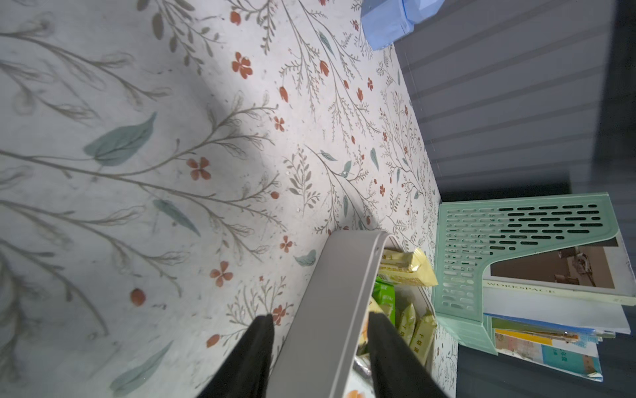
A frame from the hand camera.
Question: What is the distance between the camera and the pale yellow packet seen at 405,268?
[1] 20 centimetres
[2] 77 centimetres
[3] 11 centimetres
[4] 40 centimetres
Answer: [1] 20 centimetres

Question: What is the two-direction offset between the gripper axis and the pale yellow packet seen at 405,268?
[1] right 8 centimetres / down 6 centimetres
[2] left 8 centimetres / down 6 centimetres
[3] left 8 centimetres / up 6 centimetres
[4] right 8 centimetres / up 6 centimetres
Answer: [1] right 8 centimetres / down 6 centimetres

